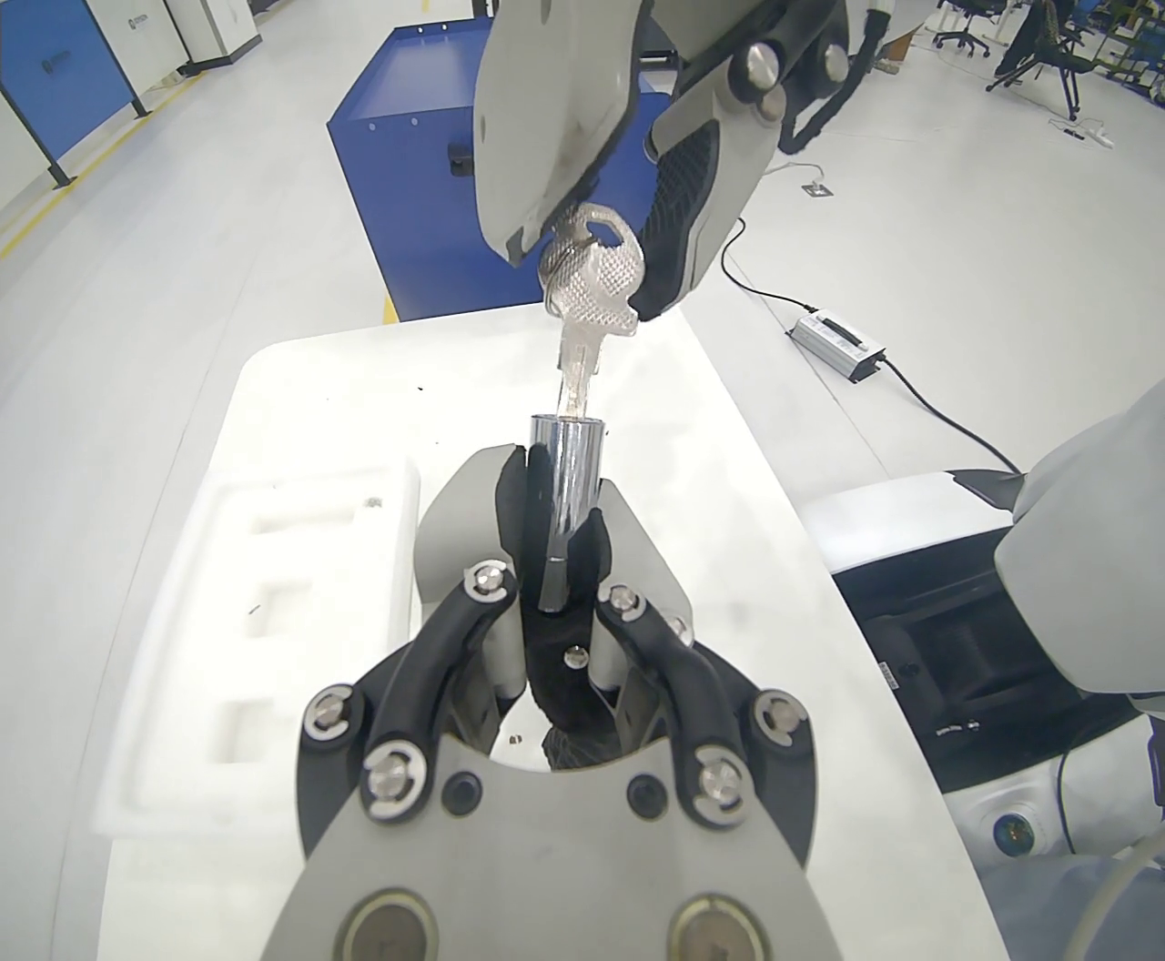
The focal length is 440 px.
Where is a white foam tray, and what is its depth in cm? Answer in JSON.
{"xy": [285, 591], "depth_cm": 35.5}
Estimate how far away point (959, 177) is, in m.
2.165
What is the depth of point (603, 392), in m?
0.516
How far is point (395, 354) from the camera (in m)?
0.567
